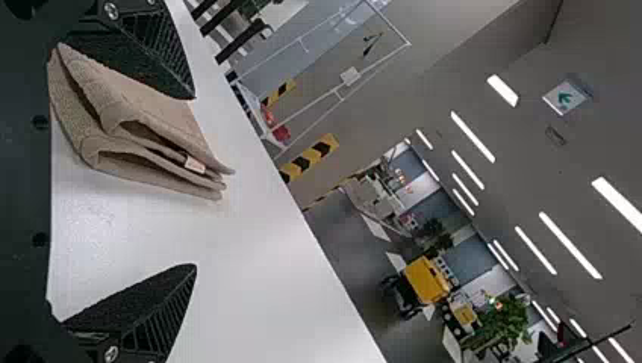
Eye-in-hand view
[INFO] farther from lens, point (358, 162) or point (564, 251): point (564, 251)
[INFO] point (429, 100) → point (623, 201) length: 240 cm
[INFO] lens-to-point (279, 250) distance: 45 cm
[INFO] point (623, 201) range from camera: 327 cm
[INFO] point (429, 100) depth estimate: 263 cm
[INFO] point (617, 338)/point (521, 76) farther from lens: point (617, 338)
